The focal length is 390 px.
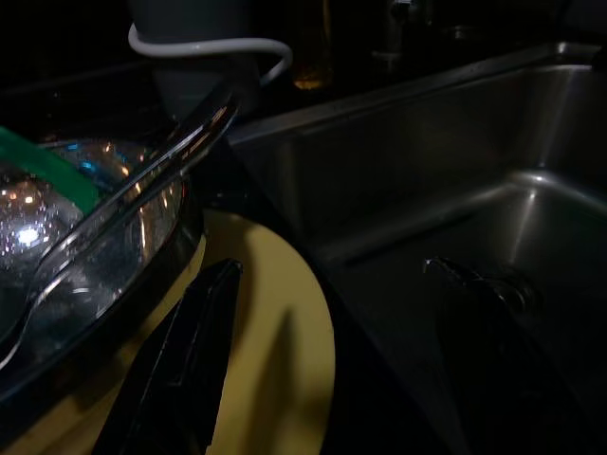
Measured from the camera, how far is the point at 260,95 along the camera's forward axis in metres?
0.435

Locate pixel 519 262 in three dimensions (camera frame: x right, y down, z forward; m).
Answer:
(0.279, 0.052, 0.505)

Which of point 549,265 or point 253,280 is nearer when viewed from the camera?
point 253,280

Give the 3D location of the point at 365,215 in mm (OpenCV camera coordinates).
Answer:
(80, -10, 531)

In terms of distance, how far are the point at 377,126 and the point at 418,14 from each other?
13.6 centimetres

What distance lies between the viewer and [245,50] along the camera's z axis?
362 millimetres

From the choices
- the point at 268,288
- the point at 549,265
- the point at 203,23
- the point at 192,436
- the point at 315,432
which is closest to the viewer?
the point at 192,436

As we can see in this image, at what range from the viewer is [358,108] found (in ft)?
1.514

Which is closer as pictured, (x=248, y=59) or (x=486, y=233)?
(x=248, y=59)

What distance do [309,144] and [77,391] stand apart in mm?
366

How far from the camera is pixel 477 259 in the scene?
51.0 cm

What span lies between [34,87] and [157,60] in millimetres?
162

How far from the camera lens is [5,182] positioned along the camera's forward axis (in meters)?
0.187

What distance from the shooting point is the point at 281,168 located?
421 millimetres

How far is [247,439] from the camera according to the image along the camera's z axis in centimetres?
13.0

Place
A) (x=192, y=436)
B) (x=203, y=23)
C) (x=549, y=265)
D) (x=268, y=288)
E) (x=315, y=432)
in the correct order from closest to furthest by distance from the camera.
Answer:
(x=192, y=436), (x=315, y=432), (x=268, y=288), (x=203, y=23), (x=549, y=265)

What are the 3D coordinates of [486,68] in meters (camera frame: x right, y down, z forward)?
(0.236, -0.203, 0.509)

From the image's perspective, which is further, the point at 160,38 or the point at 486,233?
the point at 486,233

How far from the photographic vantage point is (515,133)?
1.839 feet

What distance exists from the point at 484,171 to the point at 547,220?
113 millimetres

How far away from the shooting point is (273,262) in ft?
0.643

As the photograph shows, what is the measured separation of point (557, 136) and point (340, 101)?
0.331m

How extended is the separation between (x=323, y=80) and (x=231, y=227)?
1.010 feet
